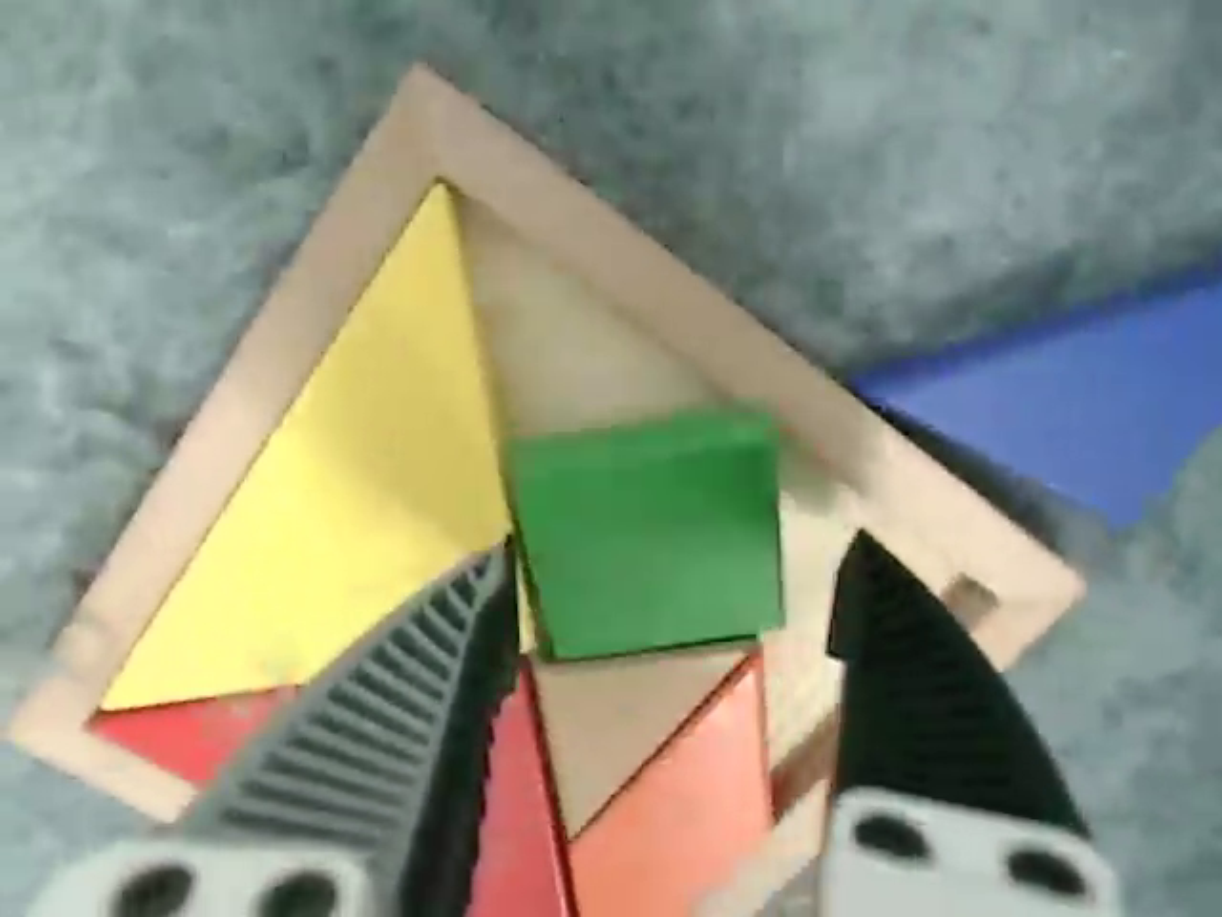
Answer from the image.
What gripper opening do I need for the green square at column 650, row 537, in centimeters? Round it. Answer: About 3 centimeters.
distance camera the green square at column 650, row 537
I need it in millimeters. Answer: The camera is 117 millimeters from the green square at column 650, row 537.
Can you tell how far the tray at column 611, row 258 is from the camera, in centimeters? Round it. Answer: It's 10 centimeters away.
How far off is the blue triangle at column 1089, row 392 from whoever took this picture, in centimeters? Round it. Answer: The depth is 11 centimeters.
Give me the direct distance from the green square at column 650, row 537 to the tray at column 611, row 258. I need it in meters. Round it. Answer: Straight line: 0.04 meters.
